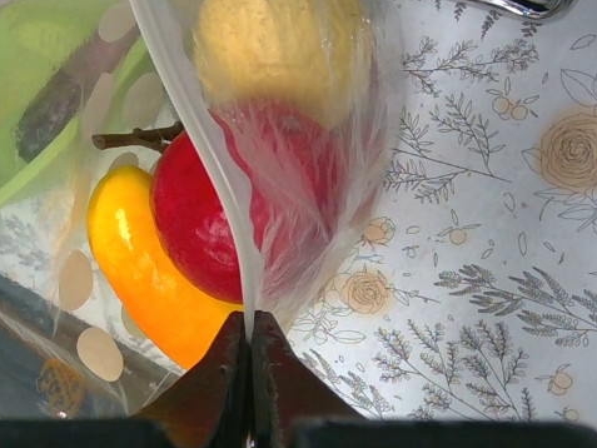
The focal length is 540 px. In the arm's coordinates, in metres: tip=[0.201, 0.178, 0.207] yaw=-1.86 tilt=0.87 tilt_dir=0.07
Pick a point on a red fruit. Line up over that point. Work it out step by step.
Red fruit: pixel (280, 145)
Spot straight below the gripper: (379, 261)
Gap right in the image ≈ -0.002 m
Gap up in the image ≈ 0.051 m
Image right, in the arm's axes = (cos(yaw), sin(yaw)) = (cos(-1.86), sin(-1.86)) = (-0.285, -0.958)
Image up, in the arm's axes = (-sin(yaw), cos(yaw)) = (0.958, -0.285)
Move = gap right * image right + gap up * image up = -0.002 * (-0.285, -0.958) + 0.051 * (0.958, -0.285) = (0.049, -0.013) m
New position = tip + move = (0.201, 0.178) + (0.049, -0.013) = (0.250, 0.165) m
Length of the move = sqrt(0.049^2 + (-0.013)^2) = 0.051 m
Lined up already (within 0.02 m)? 0.051 >= 0.02, so no
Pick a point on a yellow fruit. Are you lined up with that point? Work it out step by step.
Yellow fruit: pixel (283, 36)
Spot straight below the gripper: (379, 261)
Gap right in the image ≈ -0.004 m
Gap up in the image ≈ 0.088 m
Image right, in the arm's axes = (cos(yaw), sin(yaw)) = (cos(-1.86), sin(-1.86)) = (-0.285, -0.958)
Image up, in the arm's axes = (-sin(yaw), cos(yaw)) = (0.958, -0.285)
Move = gap right * image right + gap up * image up = -0.004 * (-0.285, -0.958) + 0.088 * (0.958, -0.285) = (0.085, -0.021) m
New position = tip + move = (0.201, 0.178) + (0.085, -0.021) = (0.286, 0.157) m
Length of the move = sqrt(0.085^2 + (-0.021)^2) = 0.088 m
Lined up (within 0.02 m)? 0.088 >= 0.02, so no
